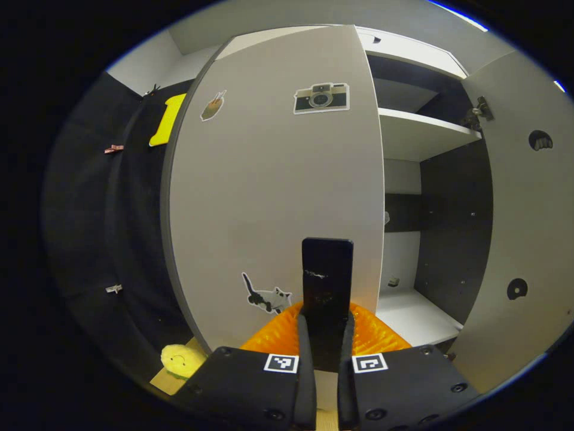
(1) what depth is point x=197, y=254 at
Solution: About 22.0 cm
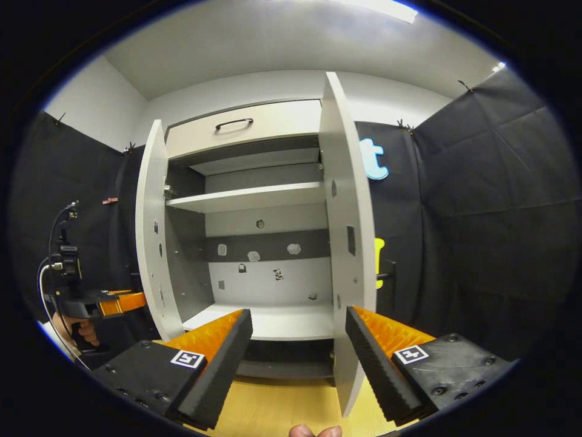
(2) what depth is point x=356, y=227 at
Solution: About 13.8 cm
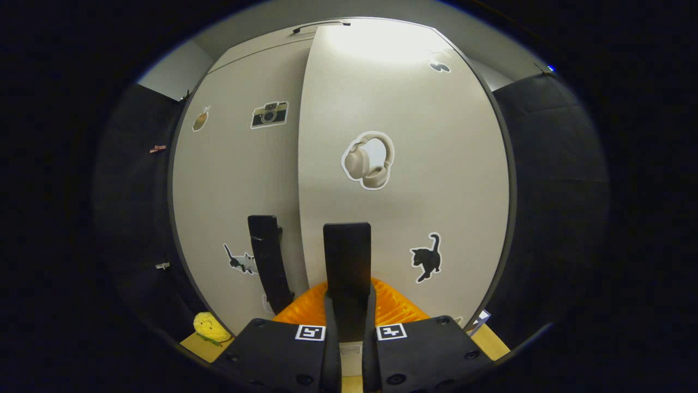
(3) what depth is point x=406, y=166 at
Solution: About 12.1 cm
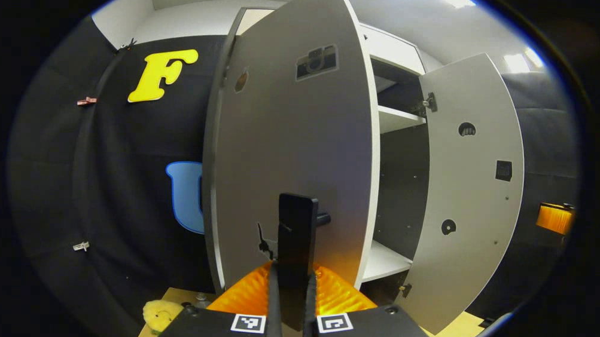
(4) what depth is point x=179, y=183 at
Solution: About 60.5 cm
